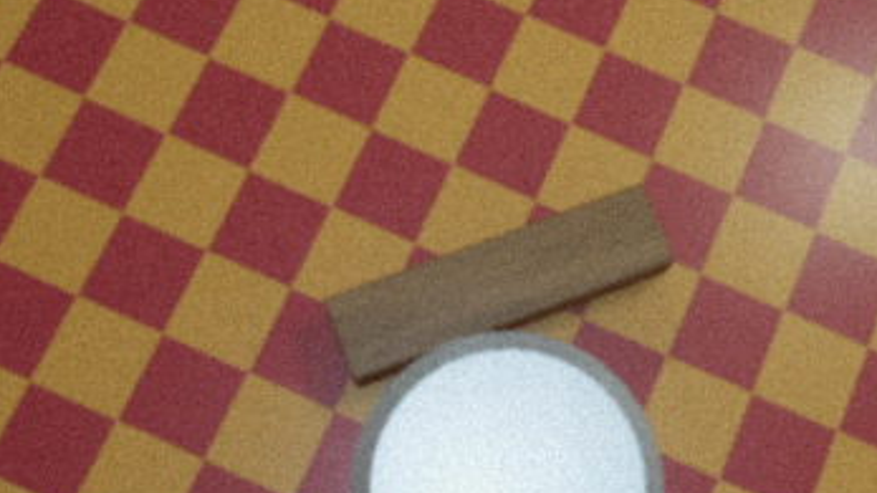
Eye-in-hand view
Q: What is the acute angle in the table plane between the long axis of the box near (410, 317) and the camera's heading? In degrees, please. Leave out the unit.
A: 74
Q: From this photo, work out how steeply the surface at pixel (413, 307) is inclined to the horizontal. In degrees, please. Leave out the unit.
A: 0
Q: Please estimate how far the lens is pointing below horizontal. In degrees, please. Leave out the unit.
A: 75
